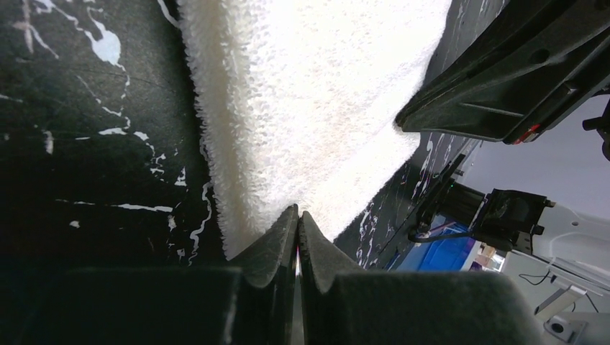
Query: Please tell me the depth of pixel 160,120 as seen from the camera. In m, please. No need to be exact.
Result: 0.08
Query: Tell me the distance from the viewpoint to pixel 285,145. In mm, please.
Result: 114
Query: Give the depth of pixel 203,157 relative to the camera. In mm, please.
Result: 100
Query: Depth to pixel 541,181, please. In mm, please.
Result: 687
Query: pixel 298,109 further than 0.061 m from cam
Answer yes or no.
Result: Yes
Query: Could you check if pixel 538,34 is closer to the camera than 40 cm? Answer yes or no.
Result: Yes
